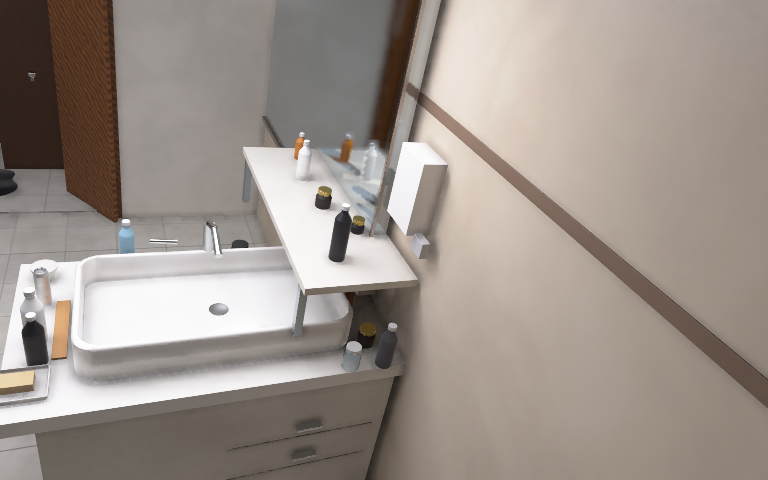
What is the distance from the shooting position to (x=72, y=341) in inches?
69.32

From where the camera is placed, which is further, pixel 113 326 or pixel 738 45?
pixel 113 326

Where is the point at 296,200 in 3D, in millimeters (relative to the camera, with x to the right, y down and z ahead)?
(-361, -163, 2336)

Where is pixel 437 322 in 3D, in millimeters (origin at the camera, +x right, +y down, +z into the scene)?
(183, 282, 1934)

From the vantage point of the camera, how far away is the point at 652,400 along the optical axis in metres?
1.151

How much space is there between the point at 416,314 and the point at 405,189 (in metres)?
0.473

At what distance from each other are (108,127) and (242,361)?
7.707 feet

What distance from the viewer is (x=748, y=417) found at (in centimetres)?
97.3

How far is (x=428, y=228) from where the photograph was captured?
6.385 ft

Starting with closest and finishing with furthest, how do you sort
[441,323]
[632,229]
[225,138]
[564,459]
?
[632,229] → [564,459] → [441,323] → [225,138]

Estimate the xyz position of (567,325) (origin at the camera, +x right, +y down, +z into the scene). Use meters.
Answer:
(0.442, 0.206, 1.364)

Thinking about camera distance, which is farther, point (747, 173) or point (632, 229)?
point (632, 229)

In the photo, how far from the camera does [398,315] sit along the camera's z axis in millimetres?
2209

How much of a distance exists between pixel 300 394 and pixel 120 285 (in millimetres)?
820

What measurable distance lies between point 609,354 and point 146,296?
1.676 metres

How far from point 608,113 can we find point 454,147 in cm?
62.5

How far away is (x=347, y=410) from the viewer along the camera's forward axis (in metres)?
2.222

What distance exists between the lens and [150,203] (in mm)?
4073

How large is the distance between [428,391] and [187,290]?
102.0cm

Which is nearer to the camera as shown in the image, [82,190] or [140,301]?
[140,301]

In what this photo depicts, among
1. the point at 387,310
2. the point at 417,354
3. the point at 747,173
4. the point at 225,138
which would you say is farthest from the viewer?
the point at 225,138

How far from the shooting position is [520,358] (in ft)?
5.029

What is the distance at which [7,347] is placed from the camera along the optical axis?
185.9 cm
